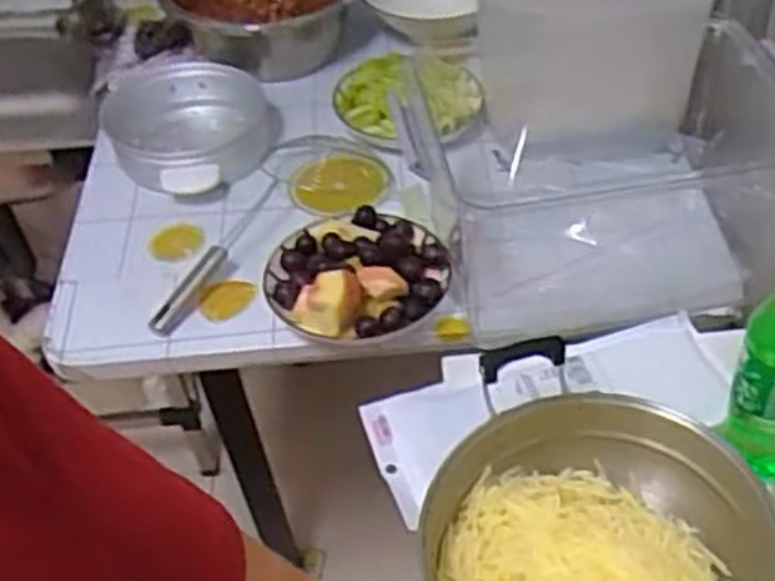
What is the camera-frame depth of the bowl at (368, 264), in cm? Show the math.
Edges: (264, 272), (452, 272)
Real size across the view ~ 18.6 cm
Apparent size = 452 - 264 = 188 px
Focal length ~ 930 px
Distance = focal length * real size / apparent size = 930 * 18.6 / 188 = 92.0 cm
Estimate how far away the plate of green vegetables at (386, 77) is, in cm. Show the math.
Edges: (332, 102), (482, 93)
Real size across the view ~ 18.5 cm
Apparent size = sqrt((482 - 332)**2 + (102 - 93)**2) = 150 px
Distance = focal length * real size / apparent size = 930 * 18.5 / 150 = 114.7 cm
